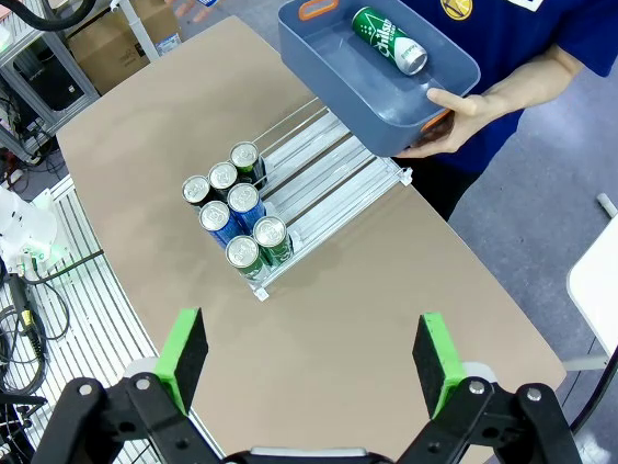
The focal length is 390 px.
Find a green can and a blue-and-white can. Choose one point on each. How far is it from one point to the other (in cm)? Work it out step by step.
Green can: at (372, 24), depth ≈ 57.1 cm
Blue-and-white can: at (247, 206), depth ≈ 62.8 cm
Gap across the image ≈ 34.9 cm
Depth gap = 62.8 - 57.1 = 5.7 cm
Total distance = √(gap across the image² + depth gap²) = √(34.9² + 5.7²) = 35.4 cm
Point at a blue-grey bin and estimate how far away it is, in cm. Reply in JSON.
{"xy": [386, 128], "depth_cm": 47.8}
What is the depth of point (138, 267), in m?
0.753
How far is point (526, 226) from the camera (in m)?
1.648
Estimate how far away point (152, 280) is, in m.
0.741
